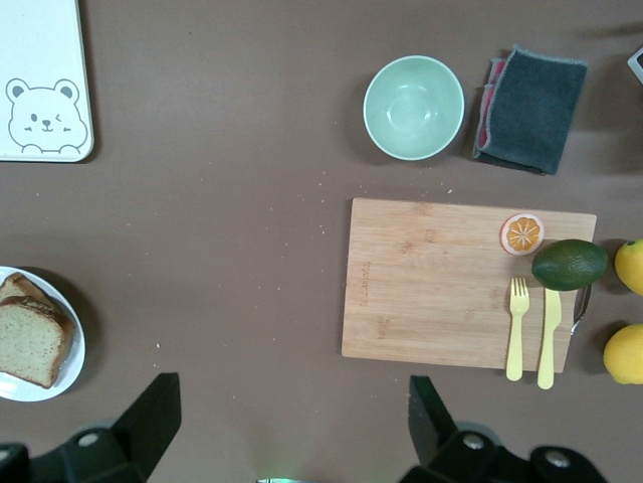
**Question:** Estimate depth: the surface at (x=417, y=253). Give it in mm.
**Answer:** 540 mm.

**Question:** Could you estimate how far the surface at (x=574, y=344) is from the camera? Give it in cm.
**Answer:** 56.9 cm.

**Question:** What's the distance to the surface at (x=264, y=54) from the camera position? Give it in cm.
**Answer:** 50.9 cm.

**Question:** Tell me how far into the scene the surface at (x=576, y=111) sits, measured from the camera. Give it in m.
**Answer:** 0.500 m.

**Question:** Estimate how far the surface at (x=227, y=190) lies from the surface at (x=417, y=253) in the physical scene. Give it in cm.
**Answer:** 28.1 cm.

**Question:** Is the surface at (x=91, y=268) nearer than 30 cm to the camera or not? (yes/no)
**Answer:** No.

